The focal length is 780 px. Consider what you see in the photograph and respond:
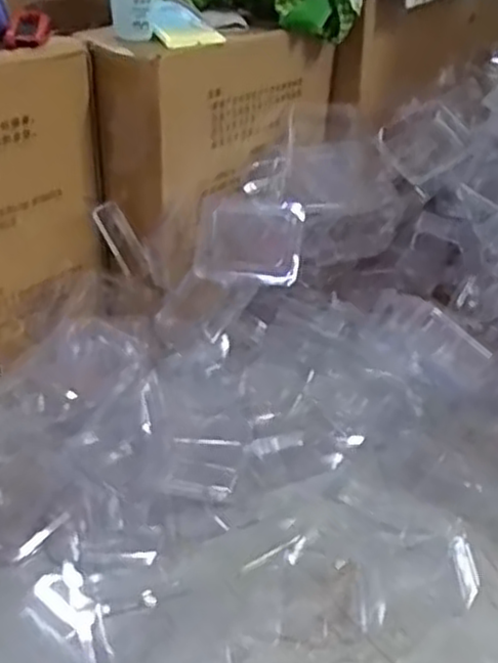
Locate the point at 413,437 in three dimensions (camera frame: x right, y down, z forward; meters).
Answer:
(0.137, 0.088, 0.643)

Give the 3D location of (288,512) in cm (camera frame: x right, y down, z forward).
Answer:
(2.9, 13.1, 56.6)

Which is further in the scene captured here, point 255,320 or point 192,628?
point 255,320

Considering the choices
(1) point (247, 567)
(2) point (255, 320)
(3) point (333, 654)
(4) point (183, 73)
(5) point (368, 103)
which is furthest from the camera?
(5) point (368, 103)

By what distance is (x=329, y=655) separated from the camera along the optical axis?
47.0 cm

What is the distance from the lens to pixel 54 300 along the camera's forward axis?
2.202 feet

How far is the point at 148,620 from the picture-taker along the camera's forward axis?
0.49 metres

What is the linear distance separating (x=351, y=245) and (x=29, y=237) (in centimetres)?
30.9

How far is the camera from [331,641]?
479 millimetres

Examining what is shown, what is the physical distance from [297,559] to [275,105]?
463 mm

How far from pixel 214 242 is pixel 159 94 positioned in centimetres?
15.2

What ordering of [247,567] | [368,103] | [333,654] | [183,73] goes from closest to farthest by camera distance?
[333,654], [247,567], [183,73], [368,103]

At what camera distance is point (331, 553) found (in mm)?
540

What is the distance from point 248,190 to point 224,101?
0.281 feet

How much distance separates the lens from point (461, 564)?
1.749ft

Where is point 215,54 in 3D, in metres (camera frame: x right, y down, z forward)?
(-0.029, -0.246, 0.685)

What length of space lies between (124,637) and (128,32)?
0.48 metres

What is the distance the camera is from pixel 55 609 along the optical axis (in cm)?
49.6

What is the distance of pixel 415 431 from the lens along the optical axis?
65.0 centimetres

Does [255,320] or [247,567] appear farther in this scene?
[255,320]

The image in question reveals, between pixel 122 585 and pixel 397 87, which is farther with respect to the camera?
pixel 397 87

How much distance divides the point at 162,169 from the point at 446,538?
38.4 centimetres

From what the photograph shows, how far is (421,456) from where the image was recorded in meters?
0.62
